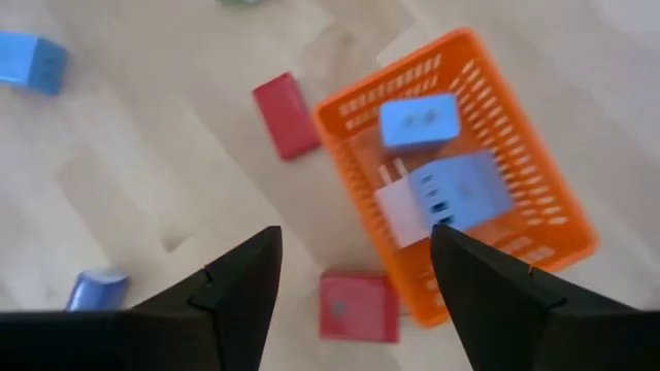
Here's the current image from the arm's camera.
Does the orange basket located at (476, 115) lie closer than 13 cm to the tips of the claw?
No
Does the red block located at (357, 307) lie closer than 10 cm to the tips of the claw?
No
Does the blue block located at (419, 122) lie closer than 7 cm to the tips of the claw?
No
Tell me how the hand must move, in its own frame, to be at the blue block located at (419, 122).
Right 4.3 cm, then up 2.0 cm, then forward 10.5 cm
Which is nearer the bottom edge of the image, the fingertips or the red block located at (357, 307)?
The red block located at (357, 307)
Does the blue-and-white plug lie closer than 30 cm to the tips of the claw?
Yes
